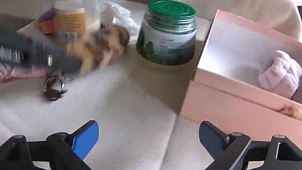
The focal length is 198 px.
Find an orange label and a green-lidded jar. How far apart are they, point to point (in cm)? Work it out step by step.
Orange label: pixel (75, 12), depth ≈ 25.0 cm
Green-lidded jar: pixel (167, 33), depth ≈ 24.2 cm
Gap in the image plane ≈ 13.0 cm
Depth gap = 25.0 − 24.2 = 0.8 cm
Distance = √(gap in the image plane² + depth gap²) = √(13.0² + 0.8²) = 13.0 cm
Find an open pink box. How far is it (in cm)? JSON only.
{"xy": [251, 110], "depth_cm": 17.3}
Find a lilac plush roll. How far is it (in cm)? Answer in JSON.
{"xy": [280, 73], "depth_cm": 22.5}
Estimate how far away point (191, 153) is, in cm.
18.5
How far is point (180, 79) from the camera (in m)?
0.269
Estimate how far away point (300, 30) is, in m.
0.337
